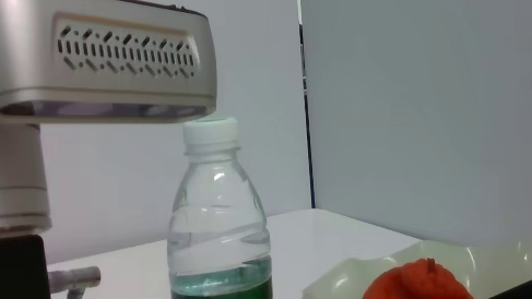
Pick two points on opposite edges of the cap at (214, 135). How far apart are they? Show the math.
Real span ≈ 3.0 cm
Edges: (184, 135), (237, 135)
Span in pixels = 237 − 184 = 53 px
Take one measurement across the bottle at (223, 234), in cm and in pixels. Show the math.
Real span ≈ 5.7 cm
Edges: (168, 237), (267, 232)
Span in pixels = √((267 − 168)² + (237 − 232)²) = 99 px
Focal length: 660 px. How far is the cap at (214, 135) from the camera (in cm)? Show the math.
Distance from the camera = focal length × real span / span in pixels = 660 × 3.0 / 53 = 37.4 cm
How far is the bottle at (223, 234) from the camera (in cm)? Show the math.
Distance from the camera = focal length × real span / span in pixels = 660 × 5.7 / 99 = 38.0 cm
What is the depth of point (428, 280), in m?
0.417
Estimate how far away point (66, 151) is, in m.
0.753
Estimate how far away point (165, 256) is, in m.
0.728
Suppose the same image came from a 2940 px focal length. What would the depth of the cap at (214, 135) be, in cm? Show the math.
Distance from the camera = focal length × real span / span in pixels = 2940 × 3.0 / 53 = 166.4 cm
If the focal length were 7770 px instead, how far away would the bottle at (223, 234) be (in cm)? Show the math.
Distance from the camera = focal length × real span / span in pixels = 7770 × 5.7 / 99 = 447.4 cm
